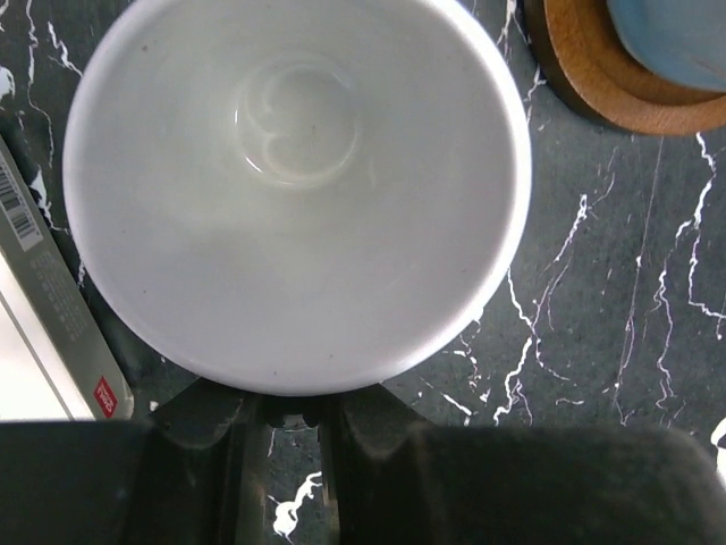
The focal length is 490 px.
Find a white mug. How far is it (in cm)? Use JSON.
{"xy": [298, 148], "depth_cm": 14.4}
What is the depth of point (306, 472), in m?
0.22
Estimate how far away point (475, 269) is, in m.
0.09
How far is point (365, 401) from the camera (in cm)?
8.7
